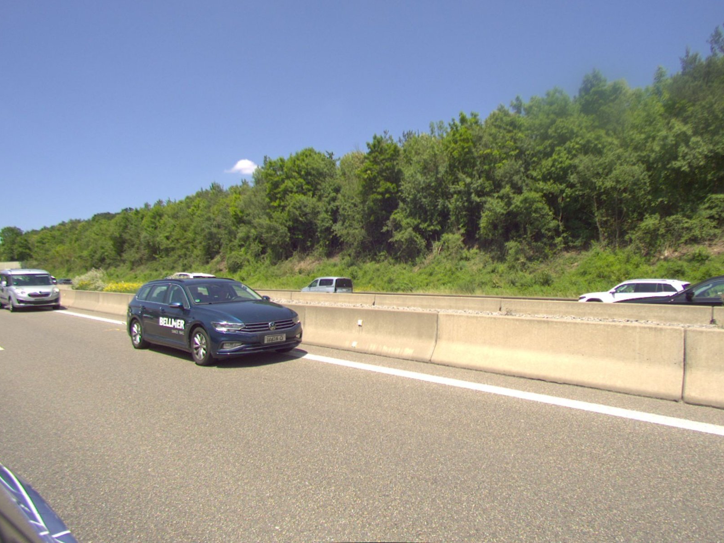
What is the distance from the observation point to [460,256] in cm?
4107

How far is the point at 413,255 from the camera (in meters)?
45.1

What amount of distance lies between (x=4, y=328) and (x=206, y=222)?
61970 millimetres

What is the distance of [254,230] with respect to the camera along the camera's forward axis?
214 feet

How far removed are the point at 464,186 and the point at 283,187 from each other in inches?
987

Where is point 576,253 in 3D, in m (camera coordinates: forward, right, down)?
(35.17, 17.09, -1.43)

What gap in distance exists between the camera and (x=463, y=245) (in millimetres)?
44005

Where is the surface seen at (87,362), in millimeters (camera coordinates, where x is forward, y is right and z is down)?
(8279, -4884, 1571)

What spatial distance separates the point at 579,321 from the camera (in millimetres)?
7039

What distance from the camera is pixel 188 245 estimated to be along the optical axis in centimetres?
8010

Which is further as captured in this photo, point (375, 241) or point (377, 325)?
point (375, 241)

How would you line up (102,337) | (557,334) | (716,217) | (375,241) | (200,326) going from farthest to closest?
(375,241) > (716,217) > (102,337) > (200,326) > (557,334)

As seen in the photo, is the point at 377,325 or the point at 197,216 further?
the point at 197,216

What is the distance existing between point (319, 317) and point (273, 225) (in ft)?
164

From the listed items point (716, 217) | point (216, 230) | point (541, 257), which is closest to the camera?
point (716, 217)

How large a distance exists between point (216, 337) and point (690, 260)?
31676 millimetres

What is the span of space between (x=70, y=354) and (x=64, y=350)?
0.59 meters

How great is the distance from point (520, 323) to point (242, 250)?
61728 mm

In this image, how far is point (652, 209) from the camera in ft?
101

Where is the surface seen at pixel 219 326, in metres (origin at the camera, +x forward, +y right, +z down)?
(7.92, -2.45, 0.92)

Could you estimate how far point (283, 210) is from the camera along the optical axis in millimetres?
64127

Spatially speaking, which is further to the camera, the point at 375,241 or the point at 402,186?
the point at 375,241

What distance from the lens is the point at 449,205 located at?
43.7 m
